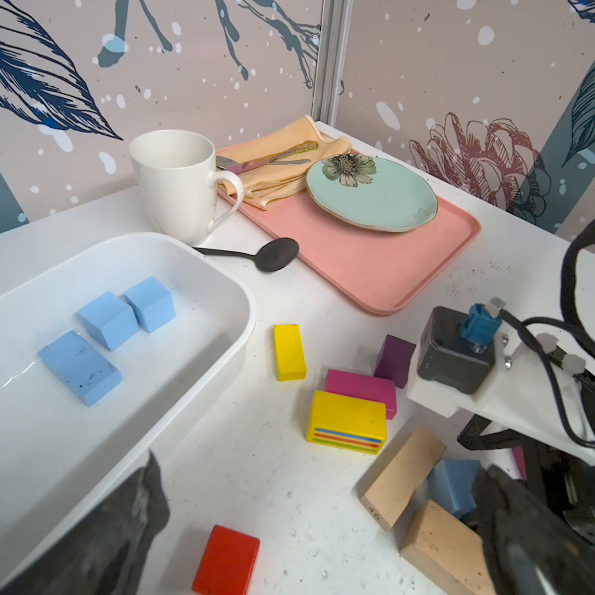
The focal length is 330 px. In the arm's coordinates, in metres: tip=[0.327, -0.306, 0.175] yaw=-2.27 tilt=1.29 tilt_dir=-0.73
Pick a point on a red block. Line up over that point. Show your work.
Red block: pixel (225, 561)
Where the gripper would land: (283, 583)
Error right in the picture ~ -0.035 m
Error up in the picture ~ 0.004 m
Picture right, in the arm's axes = (cos(yaw), sin(yaw)) = (cos(-2.27), sin(-2.27)) = (-0.644, -0.765)
Picture up, in the arm's axes = (-sin(yaw), cos(yaw)) = (0.765, -0.644)
Move = error right * picture right + error up * picture up = -0.035 * (-0.644, -0.765) + 0.004 * (0.765, -0.644) = (0.026, 0.024) m
Goal = tip + move = (0.327, -0.306) + (0.026, 0.024) = (0.353, -0.282) m
Length of the move = sqrt(0.026**2 + 0.024**2) = 0.035 m
Lined up before moving (within 0.02 m)? 0.035 >= 0.02, so no
